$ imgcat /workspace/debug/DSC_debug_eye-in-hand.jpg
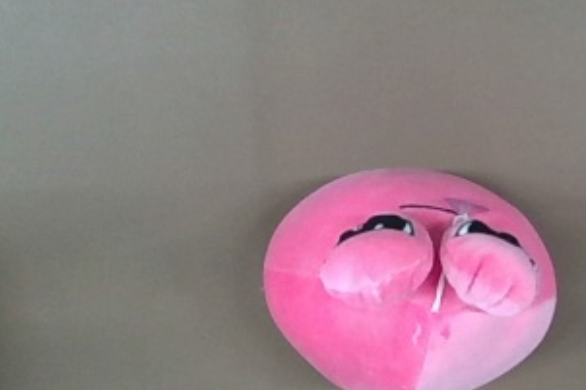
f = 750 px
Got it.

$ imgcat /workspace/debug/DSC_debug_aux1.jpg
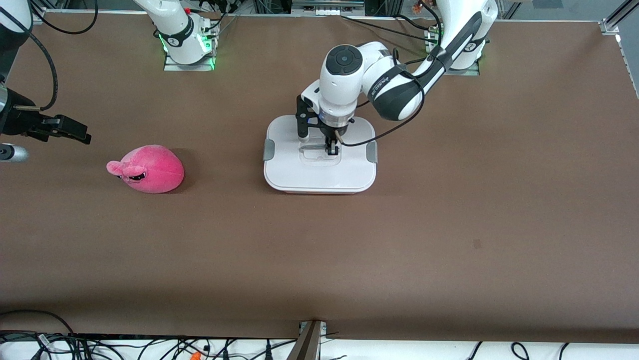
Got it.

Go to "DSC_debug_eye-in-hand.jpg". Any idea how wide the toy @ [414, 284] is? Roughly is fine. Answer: Roughly 16 cm
